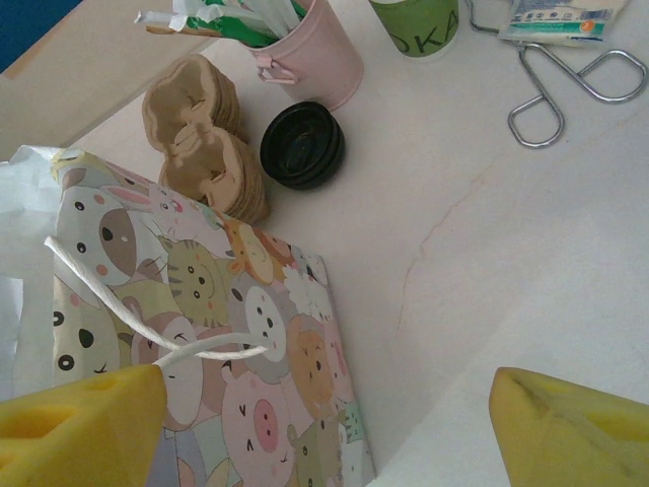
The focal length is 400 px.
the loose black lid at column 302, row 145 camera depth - 43.2 centimetres.
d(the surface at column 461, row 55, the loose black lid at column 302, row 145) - 18.5 centimetres.
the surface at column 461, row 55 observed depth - 39.8 centimetres.
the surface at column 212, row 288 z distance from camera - 22.8 centimetres.
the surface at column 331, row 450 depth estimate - 27.0 centimetres.
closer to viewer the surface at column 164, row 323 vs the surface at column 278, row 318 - The surface at column 164, row 323.
